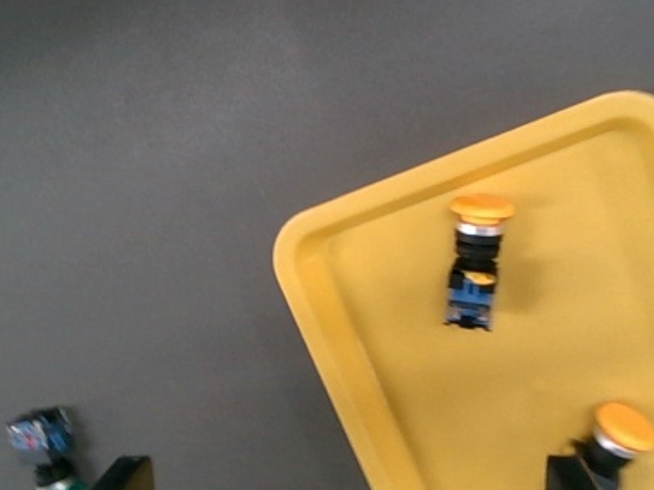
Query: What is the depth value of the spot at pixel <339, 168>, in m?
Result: 0.449 meters.
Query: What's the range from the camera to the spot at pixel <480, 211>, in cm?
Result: 39.2 centimeters.
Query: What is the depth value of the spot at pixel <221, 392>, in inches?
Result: 20.8 inches.
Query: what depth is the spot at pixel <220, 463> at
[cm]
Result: 54.7 centimeters.
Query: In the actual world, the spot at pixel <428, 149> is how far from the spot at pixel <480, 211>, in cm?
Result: 5.9 centimeters.
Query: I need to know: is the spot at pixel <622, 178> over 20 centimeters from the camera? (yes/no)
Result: Yes.
